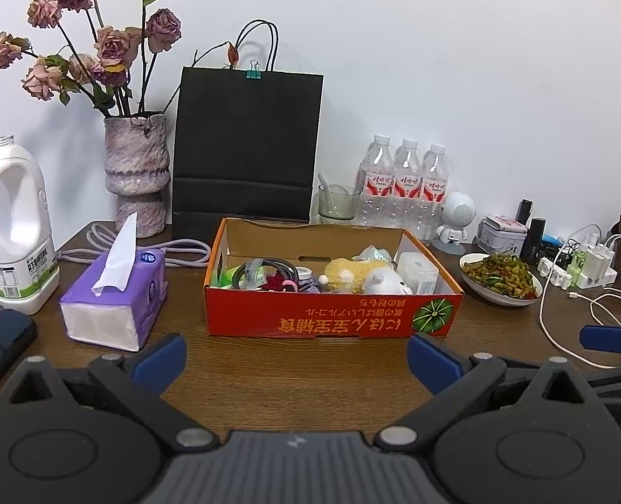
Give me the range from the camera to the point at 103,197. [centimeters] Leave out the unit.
69.5
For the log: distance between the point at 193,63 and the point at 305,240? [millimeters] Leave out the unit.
389
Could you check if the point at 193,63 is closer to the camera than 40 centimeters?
Nope.
